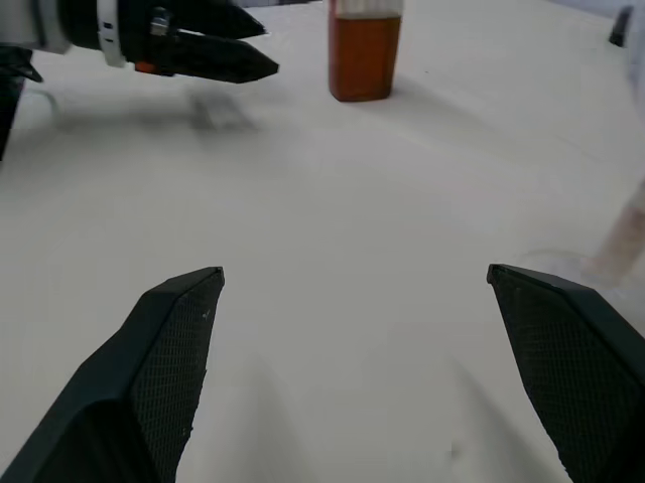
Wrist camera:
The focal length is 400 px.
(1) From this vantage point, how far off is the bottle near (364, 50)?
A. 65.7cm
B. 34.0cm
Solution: B
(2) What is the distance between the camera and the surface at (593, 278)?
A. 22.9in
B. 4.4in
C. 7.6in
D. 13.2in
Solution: C
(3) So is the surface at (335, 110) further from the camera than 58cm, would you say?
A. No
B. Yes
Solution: A
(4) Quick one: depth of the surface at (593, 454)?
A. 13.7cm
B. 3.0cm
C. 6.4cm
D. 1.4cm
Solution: C
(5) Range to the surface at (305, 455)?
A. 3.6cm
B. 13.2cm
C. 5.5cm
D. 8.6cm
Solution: B
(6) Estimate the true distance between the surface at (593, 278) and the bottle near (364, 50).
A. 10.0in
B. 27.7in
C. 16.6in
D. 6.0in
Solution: A
